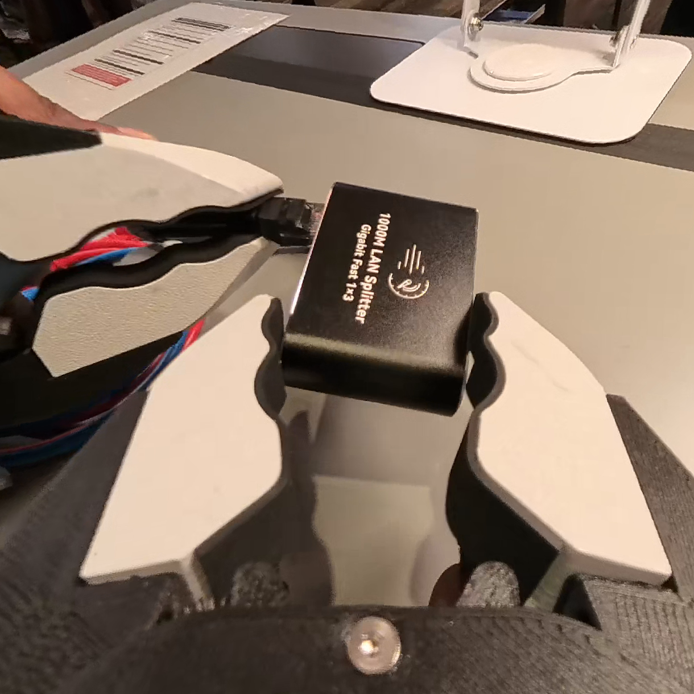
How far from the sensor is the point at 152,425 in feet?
0.285

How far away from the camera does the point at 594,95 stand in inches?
12.63

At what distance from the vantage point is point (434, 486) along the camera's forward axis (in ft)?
0.603

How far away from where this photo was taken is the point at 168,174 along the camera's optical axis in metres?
0.139

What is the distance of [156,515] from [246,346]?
4.3 centimetres

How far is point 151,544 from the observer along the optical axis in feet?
0.222

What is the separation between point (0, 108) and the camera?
15.1 centimetres

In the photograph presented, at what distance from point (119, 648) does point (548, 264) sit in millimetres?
242

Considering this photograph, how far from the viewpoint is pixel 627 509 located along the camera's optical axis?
66mm

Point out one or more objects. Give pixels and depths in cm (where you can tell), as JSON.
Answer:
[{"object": "black metal box-shaped switch", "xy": [387, 285], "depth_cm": 13.9}, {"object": "black ethernet cord plug", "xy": [289, 223]}]

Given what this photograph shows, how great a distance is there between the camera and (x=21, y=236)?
0.132 meters

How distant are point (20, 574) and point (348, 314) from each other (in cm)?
9.0

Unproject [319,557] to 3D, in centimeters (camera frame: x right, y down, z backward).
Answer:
(-0.9, 7.9, -17.8)

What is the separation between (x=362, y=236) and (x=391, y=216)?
0.014 meters

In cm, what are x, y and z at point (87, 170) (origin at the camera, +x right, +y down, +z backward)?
(-7.0, -4.9, -13.0)
